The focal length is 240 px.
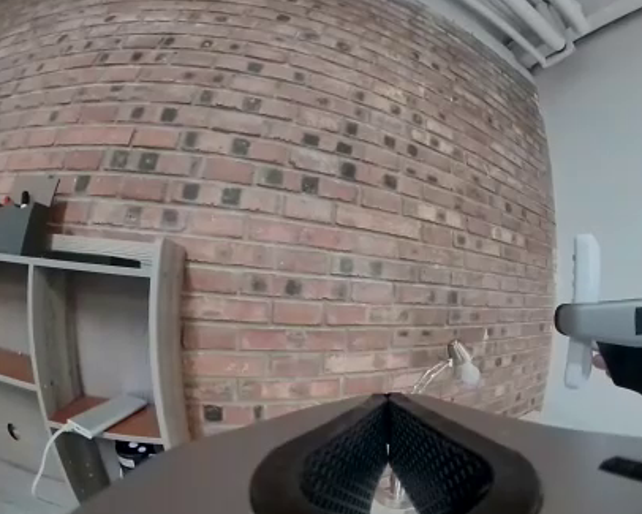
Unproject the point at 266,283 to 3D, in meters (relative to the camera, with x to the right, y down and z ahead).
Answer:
(-0.115, 0.055, 0.510)

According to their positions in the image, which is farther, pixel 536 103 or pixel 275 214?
pixel 536 103

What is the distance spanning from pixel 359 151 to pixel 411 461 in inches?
24.71

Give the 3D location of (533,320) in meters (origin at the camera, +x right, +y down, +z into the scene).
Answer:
(0.848, 0.248, 0.699)

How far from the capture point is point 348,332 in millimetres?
537

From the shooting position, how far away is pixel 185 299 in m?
0.474

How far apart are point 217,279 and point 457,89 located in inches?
38.91

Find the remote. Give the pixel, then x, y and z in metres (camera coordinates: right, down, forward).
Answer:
(585, 268), at (0.190, 0.003, 0.108)

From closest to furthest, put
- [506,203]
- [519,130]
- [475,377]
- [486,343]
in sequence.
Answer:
[475,377] < [486,343] < [506,203] < [519,130]

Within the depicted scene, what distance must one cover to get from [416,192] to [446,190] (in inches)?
4.57

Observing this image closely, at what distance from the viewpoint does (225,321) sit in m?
0.485

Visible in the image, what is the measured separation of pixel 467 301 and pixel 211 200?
2.370 feet

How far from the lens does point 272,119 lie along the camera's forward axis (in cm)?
54.7

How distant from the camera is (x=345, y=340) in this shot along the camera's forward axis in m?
0.533

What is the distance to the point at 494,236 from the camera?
674 millimetres

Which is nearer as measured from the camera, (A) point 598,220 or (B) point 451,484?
(B) point 451,484

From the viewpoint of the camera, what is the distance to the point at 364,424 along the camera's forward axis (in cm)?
8.2

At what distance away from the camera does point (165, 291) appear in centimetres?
37.8
